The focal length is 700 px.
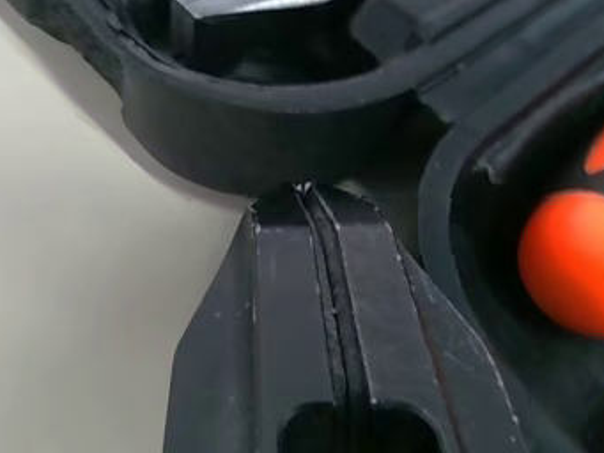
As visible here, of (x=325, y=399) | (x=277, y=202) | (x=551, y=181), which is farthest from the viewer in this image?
(x=551, y=181)

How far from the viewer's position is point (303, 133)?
0.087 m

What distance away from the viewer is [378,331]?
6.2 cm

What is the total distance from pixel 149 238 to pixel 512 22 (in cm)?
6.1

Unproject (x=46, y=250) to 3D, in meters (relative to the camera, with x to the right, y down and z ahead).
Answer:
(-0.038, 0.004, 0.103)

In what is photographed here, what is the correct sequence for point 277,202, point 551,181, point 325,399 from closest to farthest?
1. point 325,399
2. point 277,202
3. point 551,181

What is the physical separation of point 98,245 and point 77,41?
1.20 inches

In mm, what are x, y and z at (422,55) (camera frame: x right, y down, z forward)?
(16, -22, 92)

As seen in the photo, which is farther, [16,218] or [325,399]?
[16,218]

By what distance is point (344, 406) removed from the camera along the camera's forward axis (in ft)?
0.187

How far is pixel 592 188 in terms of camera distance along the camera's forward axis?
10.2 centimetres

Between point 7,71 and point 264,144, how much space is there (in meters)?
0.059

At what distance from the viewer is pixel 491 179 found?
8.7 centimetres

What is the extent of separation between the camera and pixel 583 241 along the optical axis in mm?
96

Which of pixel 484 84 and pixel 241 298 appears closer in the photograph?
pixel 241 298

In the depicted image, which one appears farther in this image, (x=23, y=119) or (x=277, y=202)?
(x=23, y=119)

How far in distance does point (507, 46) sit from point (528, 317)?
35 millimetres

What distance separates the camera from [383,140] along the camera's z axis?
0.308 ft

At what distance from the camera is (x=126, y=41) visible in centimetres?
8.7

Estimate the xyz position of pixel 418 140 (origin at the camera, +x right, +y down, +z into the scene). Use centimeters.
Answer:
(1.5, -1.1, 9.3)

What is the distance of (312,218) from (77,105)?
0.060 meters

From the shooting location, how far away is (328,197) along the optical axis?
83mm
